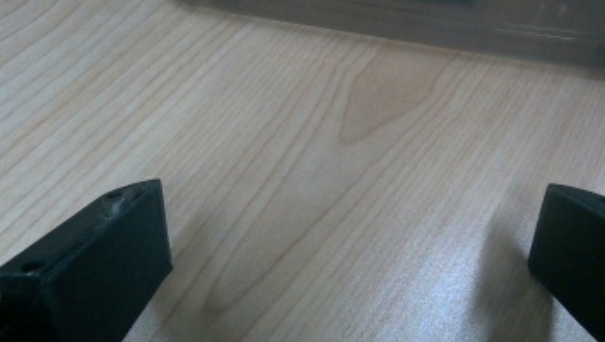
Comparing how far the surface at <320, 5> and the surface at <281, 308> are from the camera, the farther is the surface at <320, 5>.
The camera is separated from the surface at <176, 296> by 0.092 meters.
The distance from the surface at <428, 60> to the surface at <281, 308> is 0.092 meters.
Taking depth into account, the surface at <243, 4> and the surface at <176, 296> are 0.104 meters apart.
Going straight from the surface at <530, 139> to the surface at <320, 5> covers 0.085 meters.
